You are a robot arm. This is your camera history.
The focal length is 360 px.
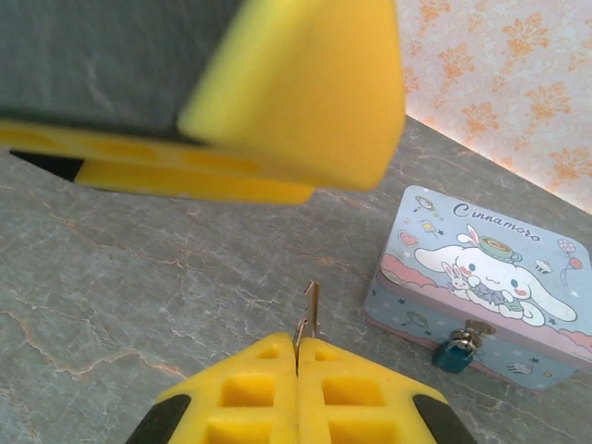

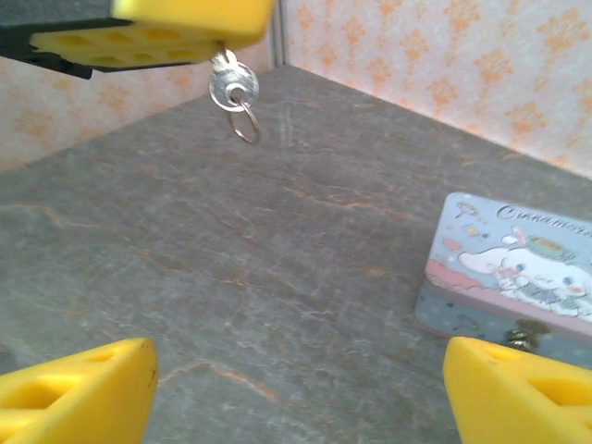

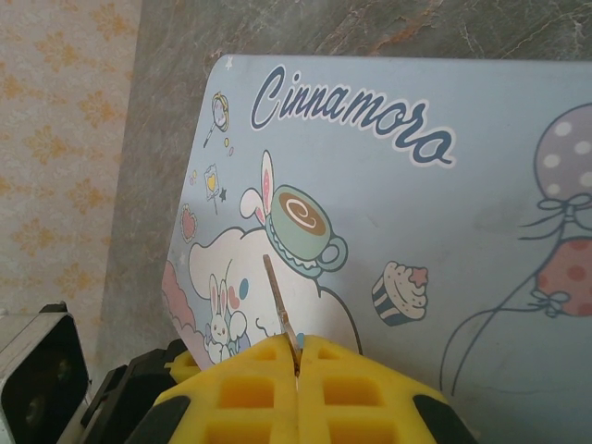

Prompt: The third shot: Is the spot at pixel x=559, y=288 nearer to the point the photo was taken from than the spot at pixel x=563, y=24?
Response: yes

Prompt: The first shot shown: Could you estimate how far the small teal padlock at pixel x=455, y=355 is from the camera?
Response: About 300 mm from the camera.

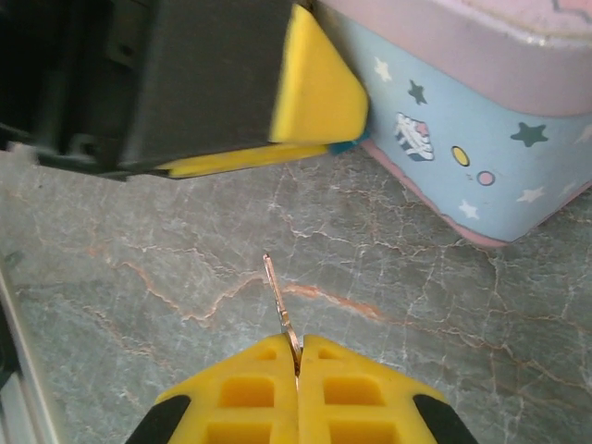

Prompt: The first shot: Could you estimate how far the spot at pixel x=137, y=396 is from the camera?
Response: I'd estimate 273 mm.

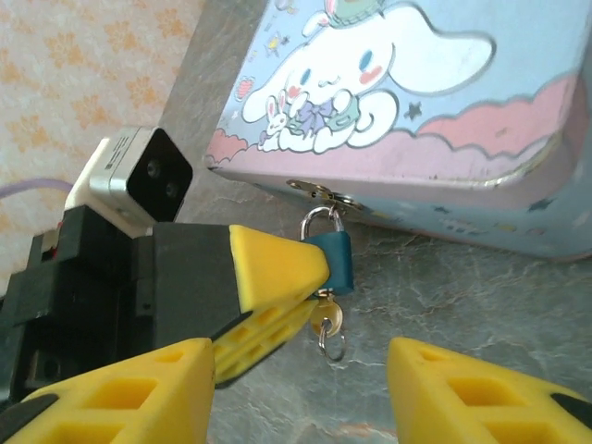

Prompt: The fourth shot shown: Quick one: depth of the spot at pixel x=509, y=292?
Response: The camera is 141 mm from the spot at pixel x=509, y=292.

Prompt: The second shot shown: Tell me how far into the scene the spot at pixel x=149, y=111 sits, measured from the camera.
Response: 749 mm or so.

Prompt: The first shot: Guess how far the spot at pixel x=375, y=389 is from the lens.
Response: That's 70 mm.

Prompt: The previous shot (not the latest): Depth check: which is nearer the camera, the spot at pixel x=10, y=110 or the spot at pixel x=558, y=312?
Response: The spot at pixel x=10, y=110 is nearer.

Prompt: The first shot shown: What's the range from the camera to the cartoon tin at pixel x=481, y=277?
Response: Its depth is about 296 mm.

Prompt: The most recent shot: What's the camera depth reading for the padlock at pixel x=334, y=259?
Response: Close to 146 mm.

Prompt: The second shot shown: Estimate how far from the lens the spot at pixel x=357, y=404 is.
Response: Around 299 mm.

